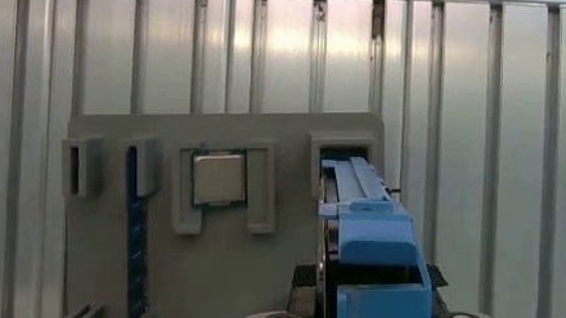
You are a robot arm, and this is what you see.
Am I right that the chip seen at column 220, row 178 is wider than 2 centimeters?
yes

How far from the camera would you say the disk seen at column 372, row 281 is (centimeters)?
Roughly 12.3 centimeters from the viewpoint.

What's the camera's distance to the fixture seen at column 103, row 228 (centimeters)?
That's 33.0 centimeters.

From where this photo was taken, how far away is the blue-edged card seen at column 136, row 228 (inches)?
Maybe 12.5 inches.

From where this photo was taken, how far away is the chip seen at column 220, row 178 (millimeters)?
It's roughly 324 millimeters from the lens.

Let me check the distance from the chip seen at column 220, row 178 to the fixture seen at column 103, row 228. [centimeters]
Around 8.6 centimeters, point to point.

